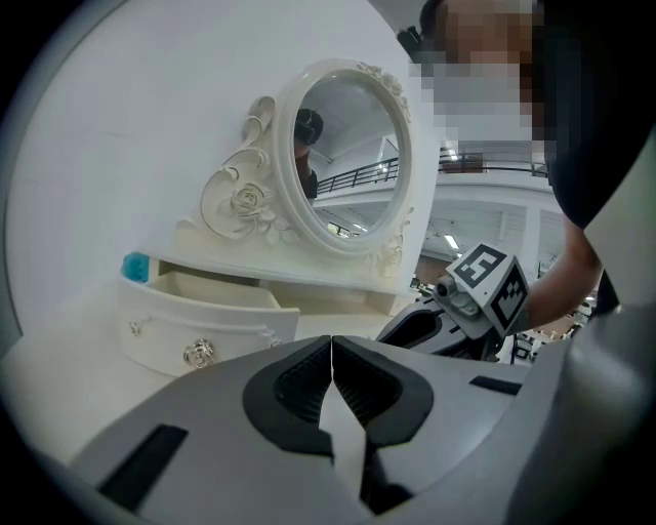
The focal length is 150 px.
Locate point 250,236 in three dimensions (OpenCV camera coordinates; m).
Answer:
(-0.158, -0.052, 0.292)

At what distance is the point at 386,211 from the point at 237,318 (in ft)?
1.910

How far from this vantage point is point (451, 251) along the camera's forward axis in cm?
364.2

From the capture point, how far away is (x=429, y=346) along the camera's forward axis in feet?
0.446

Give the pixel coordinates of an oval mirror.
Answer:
(342, 154)

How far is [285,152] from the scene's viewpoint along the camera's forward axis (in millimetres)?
271

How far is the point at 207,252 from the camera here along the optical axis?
24.5cm

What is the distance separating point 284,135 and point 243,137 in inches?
3.84

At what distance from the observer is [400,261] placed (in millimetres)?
601

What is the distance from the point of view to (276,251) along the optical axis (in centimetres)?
33.1

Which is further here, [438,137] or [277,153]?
[438,137]

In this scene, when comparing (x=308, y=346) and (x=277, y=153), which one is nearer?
(x=308, y=346)

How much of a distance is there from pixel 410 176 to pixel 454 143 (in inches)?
140.05

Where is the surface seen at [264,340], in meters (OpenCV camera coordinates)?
(-0.059, 0.073, 0.128)

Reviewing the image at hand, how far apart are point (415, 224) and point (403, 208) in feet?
0.431

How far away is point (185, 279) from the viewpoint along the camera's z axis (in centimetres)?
16.4

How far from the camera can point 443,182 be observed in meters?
2.223

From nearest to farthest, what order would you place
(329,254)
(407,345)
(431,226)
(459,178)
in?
(407,345) < (329,254) < (459,178) < (431,226)
